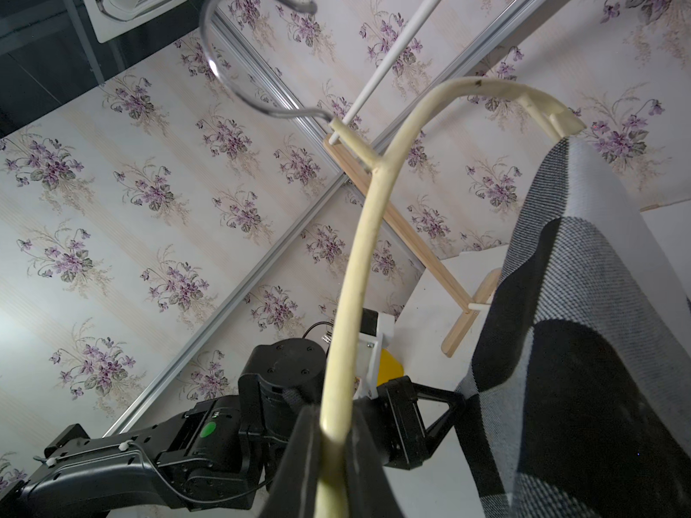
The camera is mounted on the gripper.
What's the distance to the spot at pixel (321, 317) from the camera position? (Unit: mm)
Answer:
roughly 821 mm
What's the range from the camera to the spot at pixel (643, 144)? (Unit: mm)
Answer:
roughly 505 mm
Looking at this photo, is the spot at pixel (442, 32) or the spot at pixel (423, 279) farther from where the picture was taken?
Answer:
the spot at pixel (423, 279)
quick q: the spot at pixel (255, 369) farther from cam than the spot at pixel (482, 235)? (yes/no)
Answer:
no
